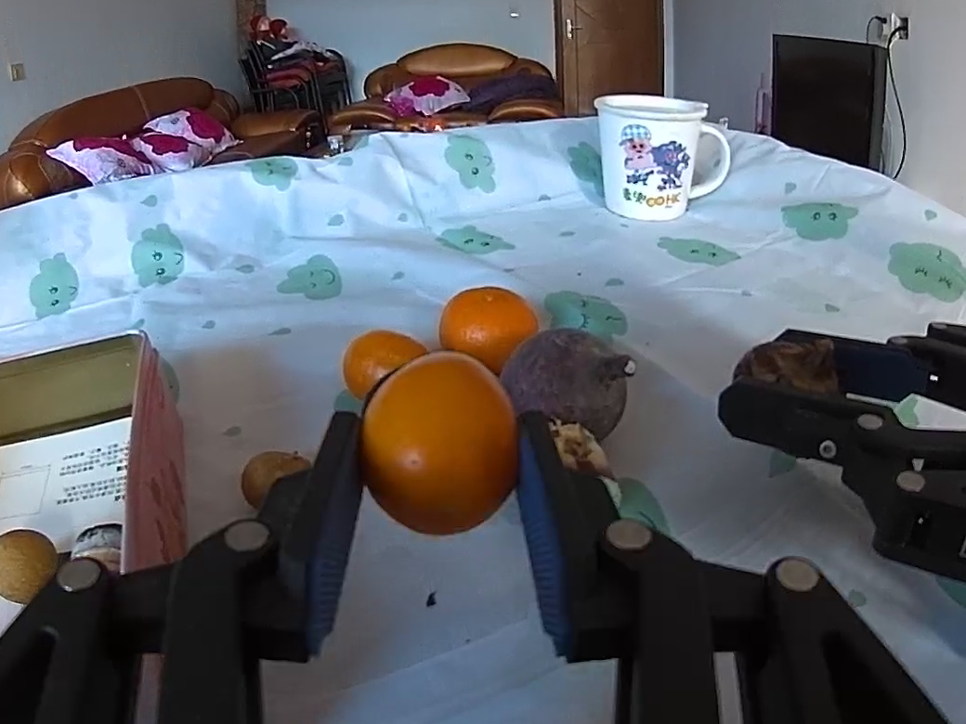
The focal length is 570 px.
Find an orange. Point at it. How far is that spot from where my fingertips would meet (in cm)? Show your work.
Where the fingertips would meet: pixel (437, 433), depth ≈ 13.1 cm
Orange: pixel (441, 419), depth ≈ 10.8 cm
Forward = object depth − fingertip depth = 10.8 − 13.1 = -2.3 cm
Right of the fingertips ≈ 0.1 cm
Down from the fingertips ≈ -0.9 cm
Distance = √(forward² + right² + down²) = √((-2.3)² + 0.1² + (-0.9)²) = 2.5 cm
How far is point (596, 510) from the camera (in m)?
0.086
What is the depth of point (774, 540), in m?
0.156
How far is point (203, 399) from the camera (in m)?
0.258
